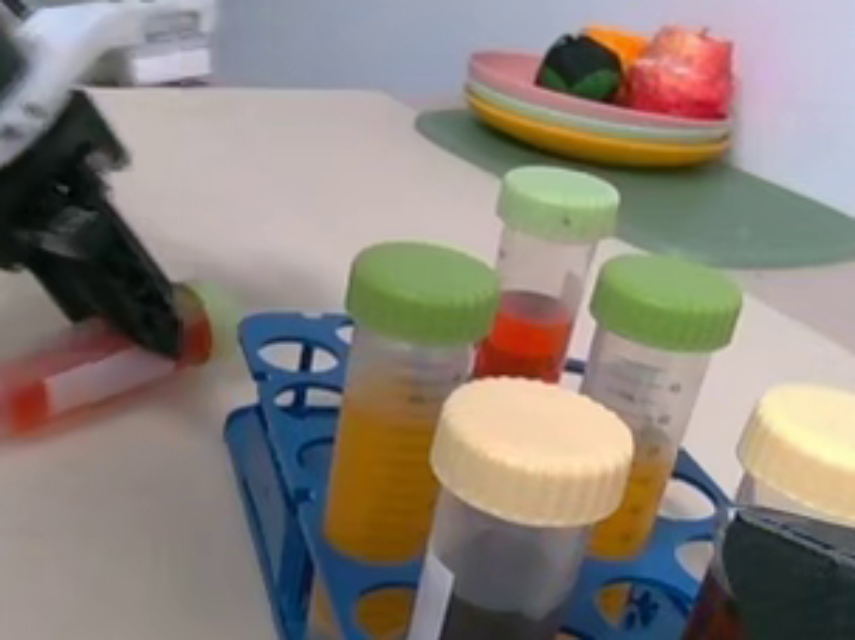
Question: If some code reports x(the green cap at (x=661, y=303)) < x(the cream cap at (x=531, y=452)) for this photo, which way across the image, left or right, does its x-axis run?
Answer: left

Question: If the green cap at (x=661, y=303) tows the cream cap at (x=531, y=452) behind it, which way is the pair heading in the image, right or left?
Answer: right

